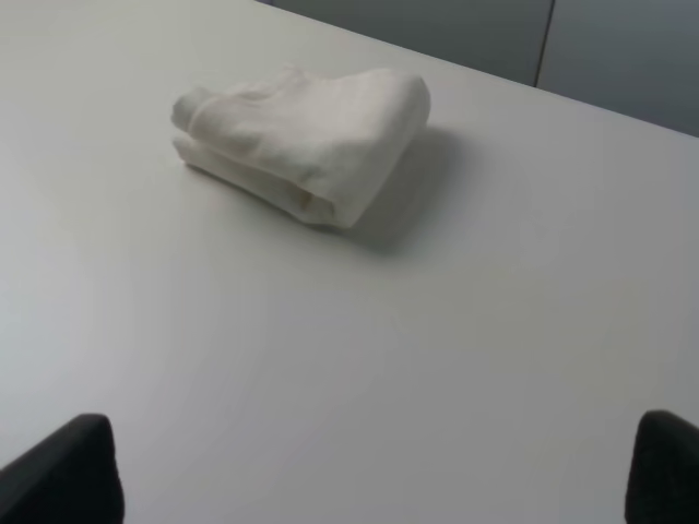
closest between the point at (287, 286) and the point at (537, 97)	The point at (287, 286)
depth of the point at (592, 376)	44 centimetres
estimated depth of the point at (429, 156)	59 centimetres
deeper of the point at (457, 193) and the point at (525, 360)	The point at (457, 193)
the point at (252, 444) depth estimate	41 centimetres
